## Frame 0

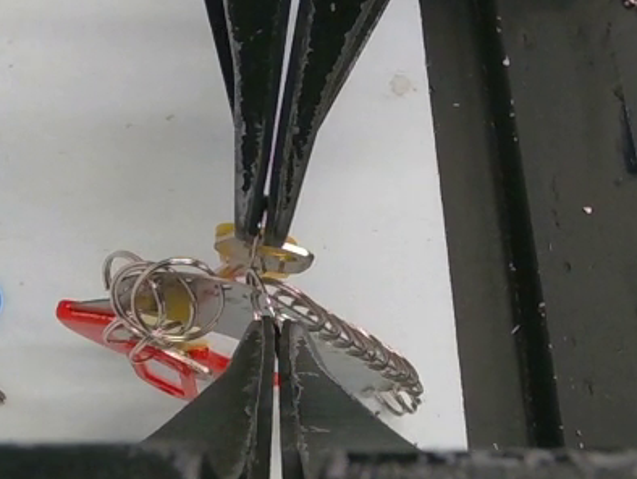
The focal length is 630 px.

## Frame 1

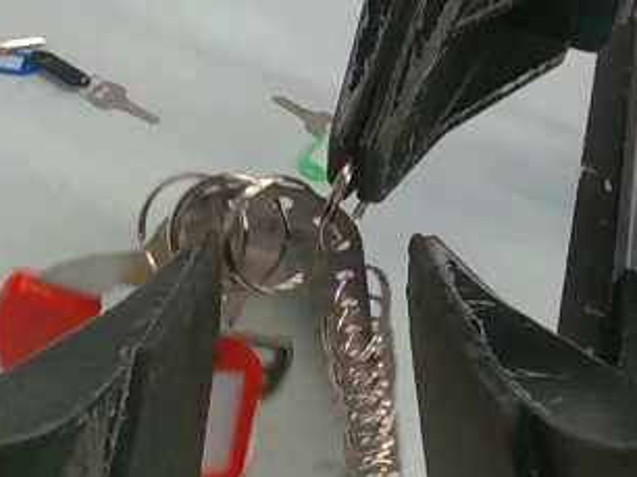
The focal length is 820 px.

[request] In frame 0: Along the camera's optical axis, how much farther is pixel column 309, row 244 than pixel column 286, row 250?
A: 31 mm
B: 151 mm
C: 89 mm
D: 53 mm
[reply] B
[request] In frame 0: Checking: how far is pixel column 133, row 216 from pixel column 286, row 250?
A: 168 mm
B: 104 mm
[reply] A
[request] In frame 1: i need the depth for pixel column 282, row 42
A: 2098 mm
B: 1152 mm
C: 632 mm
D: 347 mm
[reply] C
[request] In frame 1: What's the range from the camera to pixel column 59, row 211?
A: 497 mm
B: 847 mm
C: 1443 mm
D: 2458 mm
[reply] A
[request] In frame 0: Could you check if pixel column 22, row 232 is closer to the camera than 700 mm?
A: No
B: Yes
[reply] B
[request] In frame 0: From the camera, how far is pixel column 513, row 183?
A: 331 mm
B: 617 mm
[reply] A
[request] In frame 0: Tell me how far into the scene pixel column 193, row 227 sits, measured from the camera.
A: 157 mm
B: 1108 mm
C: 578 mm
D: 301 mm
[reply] D
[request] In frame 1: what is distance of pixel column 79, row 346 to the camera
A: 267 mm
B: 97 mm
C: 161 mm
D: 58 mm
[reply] B
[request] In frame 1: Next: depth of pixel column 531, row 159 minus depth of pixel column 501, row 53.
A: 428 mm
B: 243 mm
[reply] A
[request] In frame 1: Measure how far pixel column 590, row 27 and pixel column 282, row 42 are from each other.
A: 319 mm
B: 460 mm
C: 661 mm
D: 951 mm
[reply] B
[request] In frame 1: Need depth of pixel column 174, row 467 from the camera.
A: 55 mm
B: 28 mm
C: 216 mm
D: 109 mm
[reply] D
